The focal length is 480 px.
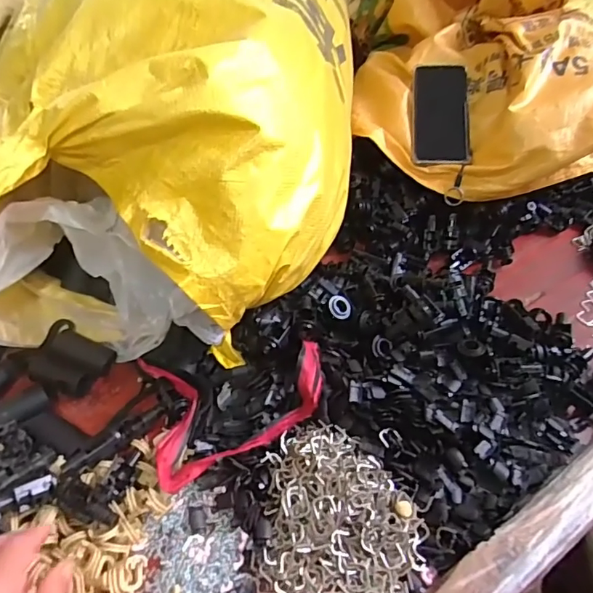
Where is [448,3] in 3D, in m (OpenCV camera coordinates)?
(0.238, -0.459, 0.751)

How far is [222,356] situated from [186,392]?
53mm

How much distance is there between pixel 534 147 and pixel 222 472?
1.705 feet

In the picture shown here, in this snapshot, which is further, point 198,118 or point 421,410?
point 421,410

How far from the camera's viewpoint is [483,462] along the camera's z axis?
445 millimetres

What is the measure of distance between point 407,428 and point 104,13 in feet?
1.54

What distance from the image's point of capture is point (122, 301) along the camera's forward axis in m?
0.48

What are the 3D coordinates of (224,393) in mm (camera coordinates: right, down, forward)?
(-75, 101, 496)

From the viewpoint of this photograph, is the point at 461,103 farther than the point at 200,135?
Yes

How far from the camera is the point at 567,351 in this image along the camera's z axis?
21.43 inches

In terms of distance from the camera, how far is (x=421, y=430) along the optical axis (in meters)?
0.45

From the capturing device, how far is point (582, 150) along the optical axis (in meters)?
0.59

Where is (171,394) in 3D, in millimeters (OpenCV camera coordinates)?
(-131, 103, 502)

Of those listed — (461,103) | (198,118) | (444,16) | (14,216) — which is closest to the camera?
(198,118)

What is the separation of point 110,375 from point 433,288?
0.37 meters

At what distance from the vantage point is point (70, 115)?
367 millimetres

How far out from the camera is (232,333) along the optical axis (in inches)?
20.47

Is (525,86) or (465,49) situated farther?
(465,49)

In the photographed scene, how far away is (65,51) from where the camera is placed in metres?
0.42

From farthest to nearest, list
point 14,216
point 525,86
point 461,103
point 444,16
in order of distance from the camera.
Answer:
point 444,16
point 461,103
point 525,86
point 14,216

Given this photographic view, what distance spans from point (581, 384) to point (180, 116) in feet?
1.58

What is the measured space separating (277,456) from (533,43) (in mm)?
607

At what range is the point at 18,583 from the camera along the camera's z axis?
28.0 cm
